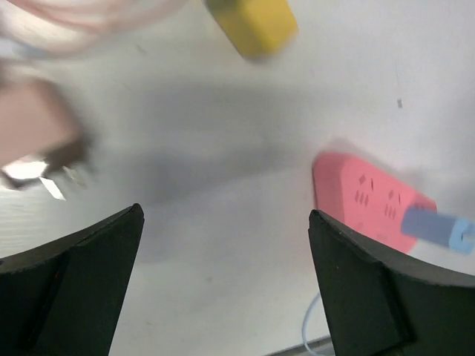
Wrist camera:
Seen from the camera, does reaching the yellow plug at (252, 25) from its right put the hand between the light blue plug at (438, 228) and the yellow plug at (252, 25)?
yes
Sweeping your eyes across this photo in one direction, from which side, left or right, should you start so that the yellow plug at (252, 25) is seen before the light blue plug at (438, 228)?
left
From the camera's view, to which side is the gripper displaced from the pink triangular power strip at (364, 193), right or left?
left
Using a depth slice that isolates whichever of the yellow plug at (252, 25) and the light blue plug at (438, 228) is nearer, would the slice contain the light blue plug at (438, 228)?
no
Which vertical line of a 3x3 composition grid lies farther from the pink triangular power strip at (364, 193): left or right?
left
